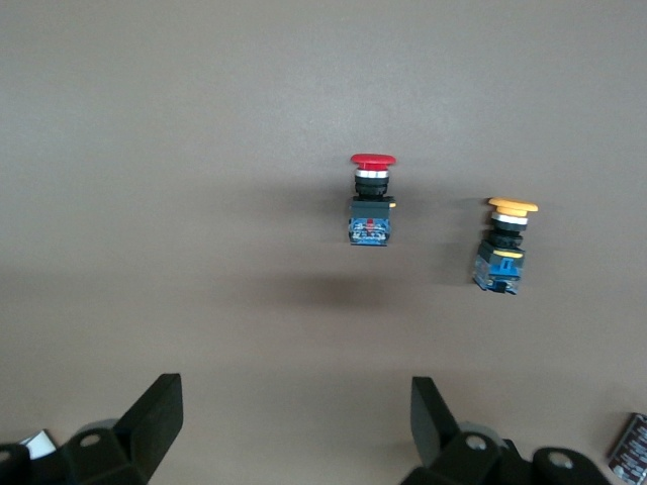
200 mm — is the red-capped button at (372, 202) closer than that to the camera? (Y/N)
N
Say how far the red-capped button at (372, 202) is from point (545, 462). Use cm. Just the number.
25.3
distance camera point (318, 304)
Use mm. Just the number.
389
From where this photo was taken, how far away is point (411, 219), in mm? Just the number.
362
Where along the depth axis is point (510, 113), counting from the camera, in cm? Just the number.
33.4
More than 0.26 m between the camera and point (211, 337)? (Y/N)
Y
